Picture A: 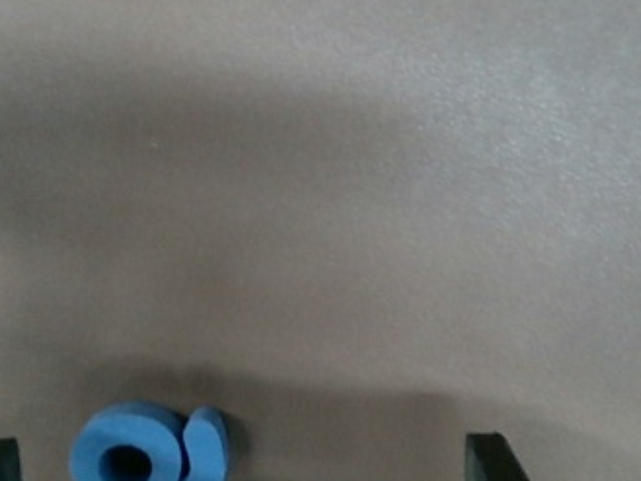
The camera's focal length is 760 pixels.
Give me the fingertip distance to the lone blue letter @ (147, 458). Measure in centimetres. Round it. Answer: approx 2 cm
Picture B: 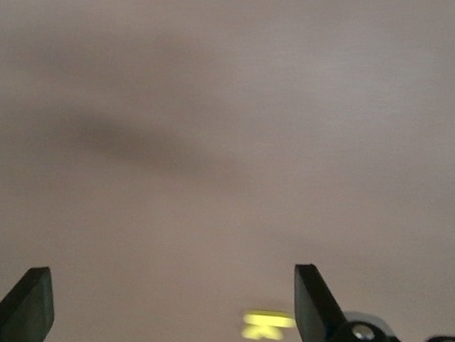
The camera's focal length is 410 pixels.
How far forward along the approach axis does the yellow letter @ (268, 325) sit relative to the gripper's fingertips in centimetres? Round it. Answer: Approx. 15 cm.
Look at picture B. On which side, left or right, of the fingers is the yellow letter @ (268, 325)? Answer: It's right for the yellow letter @ (268, 325).
